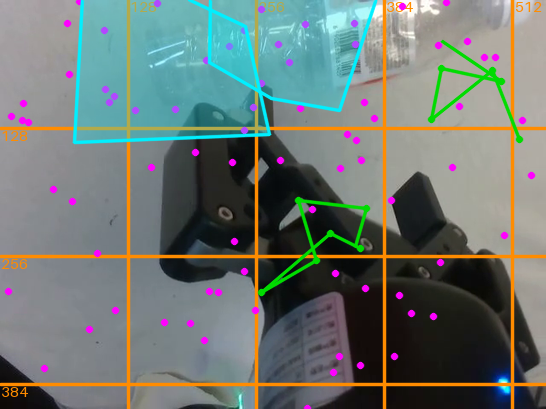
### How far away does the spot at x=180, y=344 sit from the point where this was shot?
61.9 centimetres.

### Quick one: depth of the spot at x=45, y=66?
Depth: 35.8 centimetres.

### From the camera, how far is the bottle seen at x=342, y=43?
29.1 centimetres or so.

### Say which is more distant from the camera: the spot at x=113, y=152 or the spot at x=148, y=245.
I'd go with the spot at x=148, y=245.

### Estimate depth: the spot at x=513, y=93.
About 39.0 centimetres from the camera.

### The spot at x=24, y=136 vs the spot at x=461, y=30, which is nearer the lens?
I'd say the spot at x=461, y=30.

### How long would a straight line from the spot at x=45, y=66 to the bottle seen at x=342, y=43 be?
My estimate is 20.6 centimetres.

